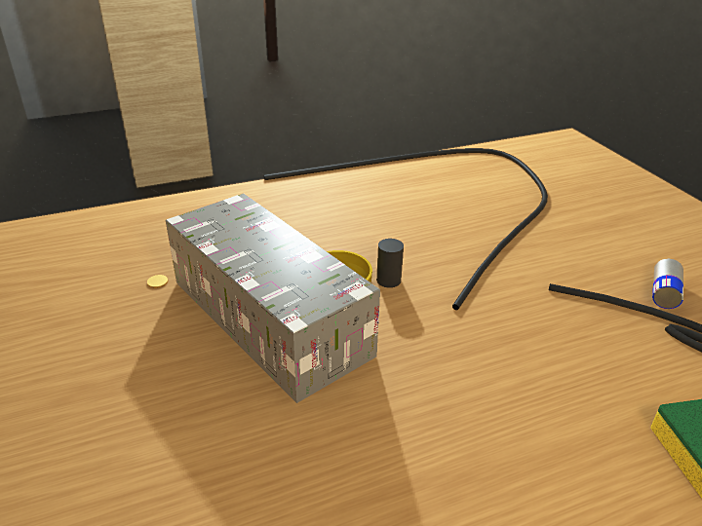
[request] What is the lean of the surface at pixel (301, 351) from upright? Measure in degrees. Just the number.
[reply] 0
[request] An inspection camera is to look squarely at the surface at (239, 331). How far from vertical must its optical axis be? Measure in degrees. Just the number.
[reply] 90
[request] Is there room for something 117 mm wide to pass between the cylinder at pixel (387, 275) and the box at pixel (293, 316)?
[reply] no
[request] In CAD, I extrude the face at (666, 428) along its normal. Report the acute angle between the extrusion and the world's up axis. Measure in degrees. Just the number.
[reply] 89
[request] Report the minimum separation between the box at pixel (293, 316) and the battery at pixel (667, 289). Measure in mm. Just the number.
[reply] 273
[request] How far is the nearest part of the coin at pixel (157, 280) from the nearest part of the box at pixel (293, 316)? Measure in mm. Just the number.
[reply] 9
